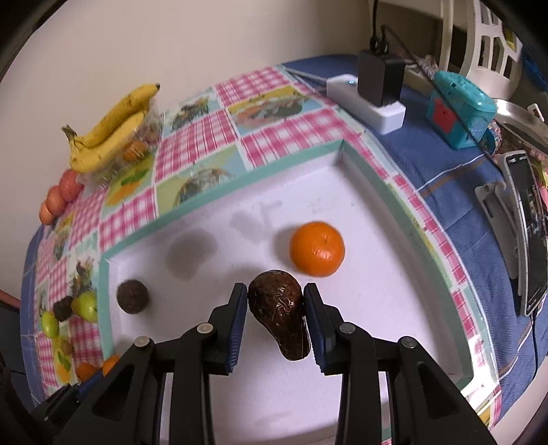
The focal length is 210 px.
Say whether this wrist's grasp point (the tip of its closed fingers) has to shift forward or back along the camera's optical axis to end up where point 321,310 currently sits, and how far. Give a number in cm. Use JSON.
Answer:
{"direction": "back", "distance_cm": 4.3}

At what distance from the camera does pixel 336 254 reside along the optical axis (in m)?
0.13

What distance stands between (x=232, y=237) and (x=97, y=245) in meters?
0.23

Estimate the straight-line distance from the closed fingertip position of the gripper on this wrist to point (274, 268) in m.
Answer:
0.04

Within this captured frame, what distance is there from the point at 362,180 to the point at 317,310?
0.13 metres

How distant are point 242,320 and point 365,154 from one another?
7.71 inches

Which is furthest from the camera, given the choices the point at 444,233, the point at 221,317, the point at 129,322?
the point at 129,322

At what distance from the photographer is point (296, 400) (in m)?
0.12

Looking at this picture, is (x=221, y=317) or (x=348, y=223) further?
(x=348, y=223)

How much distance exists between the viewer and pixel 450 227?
145 millimetres

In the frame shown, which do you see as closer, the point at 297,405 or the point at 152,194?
the point at 297,405

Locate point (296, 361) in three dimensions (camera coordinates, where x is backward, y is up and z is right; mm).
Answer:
(-132, -92, 17)

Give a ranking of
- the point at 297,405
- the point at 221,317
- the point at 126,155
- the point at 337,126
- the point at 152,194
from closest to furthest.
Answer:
the point at 221,317
the point at 297,405
the point at 337,126
the point at 152,194
the point at 126,155

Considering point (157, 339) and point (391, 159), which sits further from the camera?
point (391, 159)

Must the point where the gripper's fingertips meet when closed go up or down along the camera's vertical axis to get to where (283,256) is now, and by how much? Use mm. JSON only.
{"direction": "up", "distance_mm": 19}

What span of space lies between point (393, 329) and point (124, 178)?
1.330 feet

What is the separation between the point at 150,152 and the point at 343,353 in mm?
373

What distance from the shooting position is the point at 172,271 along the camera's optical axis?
186 millimetres

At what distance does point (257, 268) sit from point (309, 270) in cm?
4.8

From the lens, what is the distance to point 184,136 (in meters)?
0.28

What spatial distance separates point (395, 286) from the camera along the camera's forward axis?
0.14 metres

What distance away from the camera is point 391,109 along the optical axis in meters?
0.19

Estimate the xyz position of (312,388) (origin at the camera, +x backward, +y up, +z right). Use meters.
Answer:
(-0.121, -0.112, 0.028)

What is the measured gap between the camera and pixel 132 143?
0.856 feet

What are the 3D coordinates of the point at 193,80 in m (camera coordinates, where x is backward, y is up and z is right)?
(-0.326, 0.321, -0.166)

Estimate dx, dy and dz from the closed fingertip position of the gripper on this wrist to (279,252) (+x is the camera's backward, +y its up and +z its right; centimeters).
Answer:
(-4.2, 2.3, 0.4)

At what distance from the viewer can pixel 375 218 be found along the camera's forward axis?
0.539 feet
